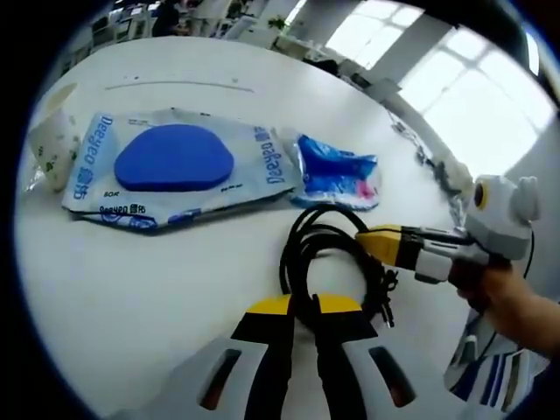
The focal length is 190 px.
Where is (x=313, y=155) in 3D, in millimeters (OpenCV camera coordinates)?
(16, -62, 183)

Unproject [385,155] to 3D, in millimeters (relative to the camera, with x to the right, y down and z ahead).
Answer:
(212, -148, 400)

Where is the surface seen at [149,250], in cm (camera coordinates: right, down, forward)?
(-10.2, 2.4, 9.6)

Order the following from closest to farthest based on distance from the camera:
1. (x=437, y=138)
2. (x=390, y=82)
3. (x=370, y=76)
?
(x=390, y=82) < (x=437, y=138) < (x=370, y=76)

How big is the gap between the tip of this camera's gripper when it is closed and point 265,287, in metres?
0.021

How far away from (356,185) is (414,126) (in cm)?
228.4

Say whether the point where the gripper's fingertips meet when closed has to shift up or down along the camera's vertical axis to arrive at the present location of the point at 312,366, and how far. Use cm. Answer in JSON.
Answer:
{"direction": "down", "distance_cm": 6.2}

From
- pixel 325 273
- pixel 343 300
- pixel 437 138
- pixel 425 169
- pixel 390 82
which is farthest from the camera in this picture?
pixel 437 138

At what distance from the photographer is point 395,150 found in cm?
47.6

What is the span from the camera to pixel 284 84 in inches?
13.86

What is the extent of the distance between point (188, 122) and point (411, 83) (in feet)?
9.033

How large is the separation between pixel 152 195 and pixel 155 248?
0.040 m

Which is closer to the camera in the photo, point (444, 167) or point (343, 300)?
point (343, 300)

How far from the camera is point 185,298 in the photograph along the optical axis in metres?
0.095

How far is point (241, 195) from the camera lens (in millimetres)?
138

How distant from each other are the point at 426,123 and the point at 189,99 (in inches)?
94.24

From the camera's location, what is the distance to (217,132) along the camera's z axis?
0.521 feet

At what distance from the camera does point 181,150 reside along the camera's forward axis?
0.128 meters

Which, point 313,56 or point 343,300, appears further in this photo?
point 313,56

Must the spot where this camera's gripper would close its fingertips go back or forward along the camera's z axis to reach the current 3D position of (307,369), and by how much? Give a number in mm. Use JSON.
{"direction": "back", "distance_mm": 21}

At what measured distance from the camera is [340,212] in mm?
183

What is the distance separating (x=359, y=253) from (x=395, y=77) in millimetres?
2896

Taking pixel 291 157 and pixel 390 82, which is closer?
pixel 291 157

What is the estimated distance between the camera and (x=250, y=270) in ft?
0.416

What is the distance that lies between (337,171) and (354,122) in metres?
0.296

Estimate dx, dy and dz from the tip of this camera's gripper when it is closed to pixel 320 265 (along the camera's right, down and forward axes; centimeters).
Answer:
(2.2, -0.8, 3.3)

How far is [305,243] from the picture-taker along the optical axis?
15.5 cm
